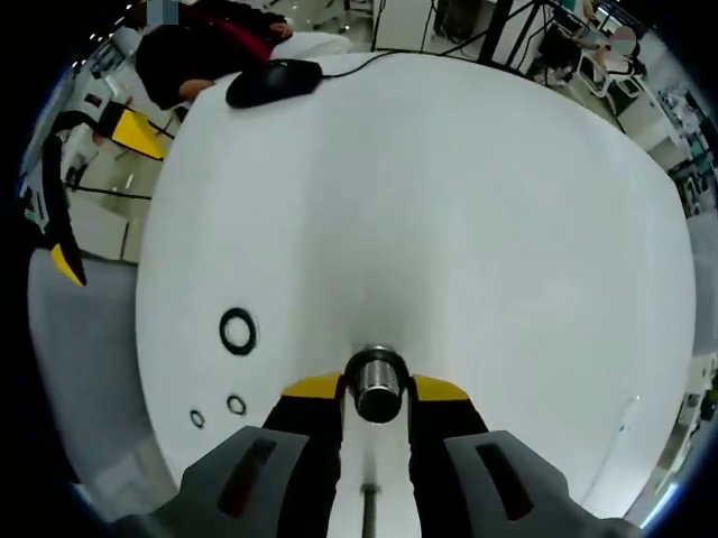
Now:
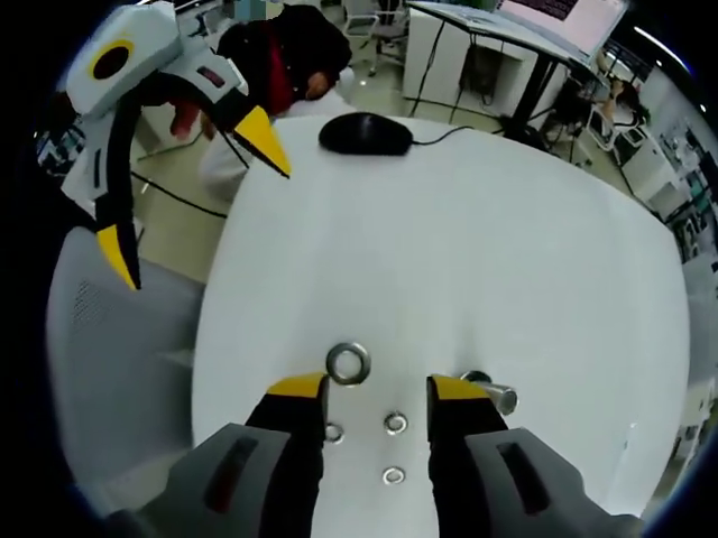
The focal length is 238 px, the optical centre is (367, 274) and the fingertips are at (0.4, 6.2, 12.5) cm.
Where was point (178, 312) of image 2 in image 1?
[121, 297]
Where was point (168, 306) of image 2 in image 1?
[113, 295]
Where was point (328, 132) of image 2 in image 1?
[233, 89]
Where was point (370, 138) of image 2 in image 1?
[279, 84]
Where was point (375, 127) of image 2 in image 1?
[286, 71]
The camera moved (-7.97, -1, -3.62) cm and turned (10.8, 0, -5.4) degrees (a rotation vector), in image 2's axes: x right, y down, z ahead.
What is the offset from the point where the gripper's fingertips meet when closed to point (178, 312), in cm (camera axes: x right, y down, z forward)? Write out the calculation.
In image 1: (121, 297)
Lens distortion: too large to triangulate
Estimated depth ≈ 18.3 cm
Right of the camera ≈ -19.1 cm
Down from the camera ≈ 3.8 cm
Offset = (right, down, depth) − fingertips = (-19.1, 3.8, 18.3) − (0.4, 6.2, 12.5) = (-19.5, -2.4, 5.8) cm
Is that point where the fingertips would close? no
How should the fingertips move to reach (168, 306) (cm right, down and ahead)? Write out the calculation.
In image 1: (113, 295)
Lens distortion: too large to triangulate
Estimated depth ≈ 17.3 cm
Right of the camera ≈ -19.6 cm
Down from the camera ≈ 3.2 cm
Offset = (right, down, depth) − fingertips = (-19.6, 3.2, 17.3) − (0.4, 6.2, 12.5) = (-20.0, -3.0, 4.8) cm
Is that point where the fingertips would close? no
